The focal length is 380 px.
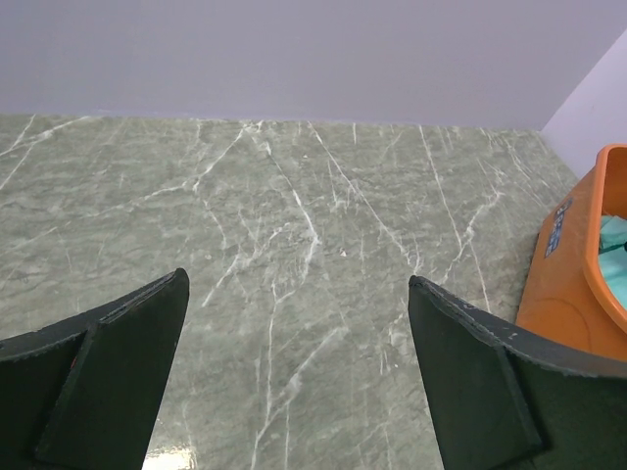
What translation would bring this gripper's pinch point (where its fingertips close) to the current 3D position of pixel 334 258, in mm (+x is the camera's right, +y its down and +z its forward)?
(36, 10, 364)

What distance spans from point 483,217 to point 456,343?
1.974ft

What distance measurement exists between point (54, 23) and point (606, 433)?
62.4 centimetres

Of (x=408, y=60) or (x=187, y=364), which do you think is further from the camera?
(x=408, y=60)

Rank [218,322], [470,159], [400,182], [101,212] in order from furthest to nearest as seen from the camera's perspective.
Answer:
[470,159] → [400,182] → [101,212] → [218,322]

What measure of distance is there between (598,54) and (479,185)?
0.392m

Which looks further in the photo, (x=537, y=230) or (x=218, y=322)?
(x=537, y=230)

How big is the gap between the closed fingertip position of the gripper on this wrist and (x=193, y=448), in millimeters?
277

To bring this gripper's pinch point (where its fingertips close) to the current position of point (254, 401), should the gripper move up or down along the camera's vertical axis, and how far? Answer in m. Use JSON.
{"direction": "down", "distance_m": 0.145}

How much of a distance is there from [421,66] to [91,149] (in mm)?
550

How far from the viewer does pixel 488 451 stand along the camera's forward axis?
82mm

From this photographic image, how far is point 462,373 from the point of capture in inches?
3.76

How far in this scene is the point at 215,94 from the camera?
0.604 meters

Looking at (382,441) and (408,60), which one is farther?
(408,60)

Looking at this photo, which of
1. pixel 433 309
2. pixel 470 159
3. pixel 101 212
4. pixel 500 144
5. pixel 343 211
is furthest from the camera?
pixel 500 144

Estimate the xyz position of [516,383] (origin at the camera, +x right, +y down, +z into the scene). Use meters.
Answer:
(0.038, 0.027, 0.070)

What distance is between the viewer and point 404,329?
1.544ft

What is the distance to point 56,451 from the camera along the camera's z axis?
0.252 feet

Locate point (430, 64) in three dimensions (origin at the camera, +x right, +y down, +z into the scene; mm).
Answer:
(209, -306, 673)

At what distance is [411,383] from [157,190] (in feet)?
1.312

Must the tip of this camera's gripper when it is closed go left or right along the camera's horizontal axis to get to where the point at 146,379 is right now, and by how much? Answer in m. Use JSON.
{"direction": "left", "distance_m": 0.044}

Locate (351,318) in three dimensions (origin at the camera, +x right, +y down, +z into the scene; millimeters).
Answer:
(47, 98, 462)

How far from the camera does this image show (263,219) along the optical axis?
52.3 cm

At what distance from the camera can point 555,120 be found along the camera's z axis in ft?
2.877

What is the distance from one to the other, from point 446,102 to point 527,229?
29.3 cm

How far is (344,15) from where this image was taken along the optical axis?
562 mm

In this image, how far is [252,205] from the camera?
1.755 ft
